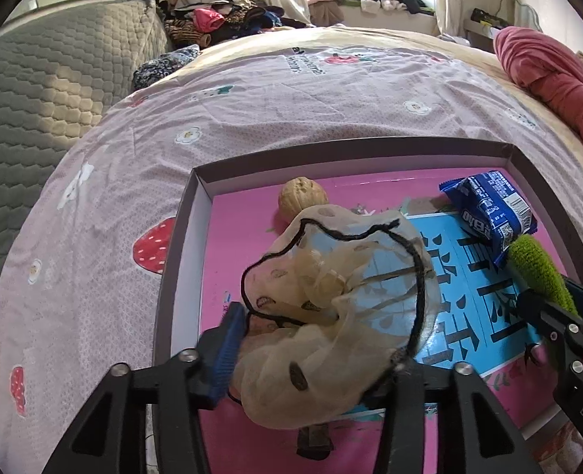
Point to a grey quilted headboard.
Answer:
(39,92)

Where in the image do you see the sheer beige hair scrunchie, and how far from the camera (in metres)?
[337, 302], 0.071 metres

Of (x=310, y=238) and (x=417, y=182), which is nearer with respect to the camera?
(x=310, y=238)

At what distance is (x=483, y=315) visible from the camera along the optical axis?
10.9 centimetres

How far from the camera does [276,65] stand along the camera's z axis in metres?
0.392

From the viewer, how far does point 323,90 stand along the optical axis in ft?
0.911

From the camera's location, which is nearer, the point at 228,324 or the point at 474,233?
the point at 228,324

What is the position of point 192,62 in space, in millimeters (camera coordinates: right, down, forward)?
(-393, -696, 732)

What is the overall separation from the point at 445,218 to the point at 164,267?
0.617 feet

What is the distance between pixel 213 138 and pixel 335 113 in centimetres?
13.2

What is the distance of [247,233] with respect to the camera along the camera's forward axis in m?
0.166

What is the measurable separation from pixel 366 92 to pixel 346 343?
306 millimetres

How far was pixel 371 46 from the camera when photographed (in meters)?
0.486

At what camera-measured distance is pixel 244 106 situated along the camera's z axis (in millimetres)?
274

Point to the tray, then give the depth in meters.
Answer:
(186, 227), 0.151 meters

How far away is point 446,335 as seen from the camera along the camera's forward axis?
10.9cm

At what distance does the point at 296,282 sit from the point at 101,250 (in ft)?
0.654

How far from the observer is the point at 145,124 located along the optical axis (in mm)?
316

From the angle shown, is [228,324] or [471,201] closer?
[228,324]

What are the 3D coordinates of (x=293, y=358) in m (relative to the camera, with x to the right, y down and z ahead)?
(0.001, 0.036, 0.067)
